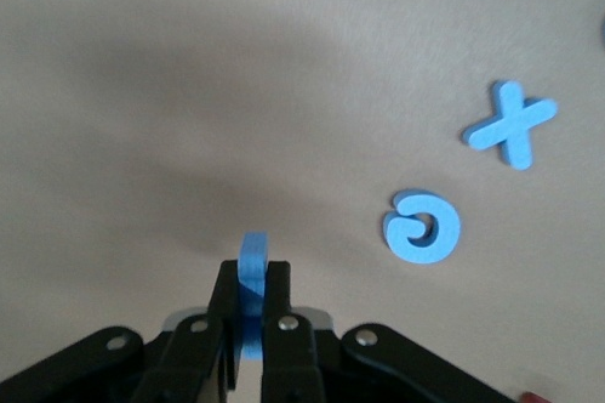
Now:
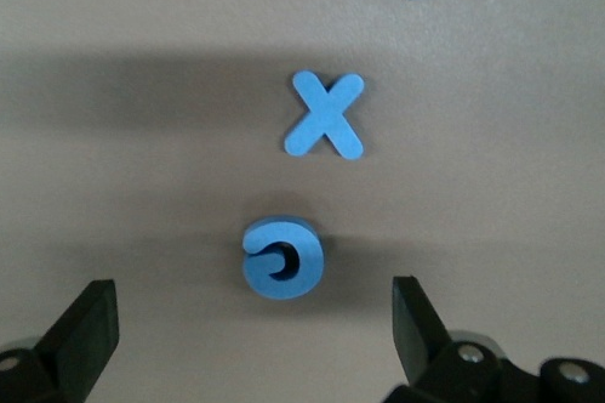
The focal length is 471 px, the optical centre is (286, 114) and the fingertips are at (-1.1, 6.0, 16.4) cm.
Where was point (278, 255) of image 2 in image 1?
[421, 223]
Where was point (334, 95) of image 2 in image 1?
[527, 112]
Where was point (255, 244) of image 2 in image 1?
[408, 208]
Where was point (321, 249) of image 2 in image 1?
[459, 232]
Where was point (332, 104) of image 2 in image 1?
[523, 119]
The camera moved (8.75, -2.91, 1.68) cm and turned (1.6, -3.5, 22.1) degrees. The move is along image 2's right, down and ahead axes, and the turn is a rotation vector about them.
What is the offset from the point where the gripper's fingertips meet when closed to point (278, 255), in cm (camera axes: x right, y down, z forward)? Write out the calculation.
Match in image 1: (421, 223)
Lens distortion: small
With the camera's turn undone = (421, 223) rotated by (-1.6, 3.5, -22.1) degrees = (488, 173)
Disparity in x = 488 - 278 = 210 px
Pixels from centre = 488 - 286 = 202 px
Depth = (focal length * move right - pixels from centre * move ahead) / disparity = (471 * 8.75 - 202 * 1.68) / 210 = (4121.25 - 339.36) / 210 = 3781.89 / 210 = 18.0 cm
Right of the camera = (x - centre x) * depth / focal length = (278 - 286) * 18.0 / 471 = -0.3 cm
Down from the camera = (y - centre y) * depth / focal length = (255 - 114) * 18.0 / 471 = 5.4 cm
From the fingertips = (right, down, depth) - fingertips = (-0.3, 5.4, 18.0) - (-1.1, 6.0, 16.4) = (0.8, -0.6, 1.6) cm
Would closing now pinch that exact spot? no
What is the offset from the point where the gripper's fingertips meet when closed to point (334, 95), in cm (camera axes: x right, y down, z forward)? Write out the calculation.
Match in image 1: (527, 112)
Lens distortion: small
With the camera's turn undone = (527, 112) rotated by (-1.6, 3.5, -22.1) degrees = (546, 26)
Disparity in x = 546 - 334 = 212 px
Pixels from centre = 546 - 286 = 260 px
Depth = (focal length * move right - pixels from centre * move ahead) / disparity = (471 * 8.75 - 260 * 1.68) / 212 = (4121.25 - 436.8) / 212 = 3684.45 / 212 = 17.4 cm
Right of the camera = (x - centre x) * depth / focal length = (334 - 286) * 17.4 / 471 = 1.8 cm
Down from the camera = (y - centre y) * depth / focal length = (95 - 114) * 17.4 / 471 = -0.7 cm
From the fingertips = (right, down, depth) - fingertips = (1.8, -0.7, 17.4) - (-1.1, 6.0, 16.4) = (2.9, -6.7, 1.0) cm
Would closing now pinch that exact spot? no
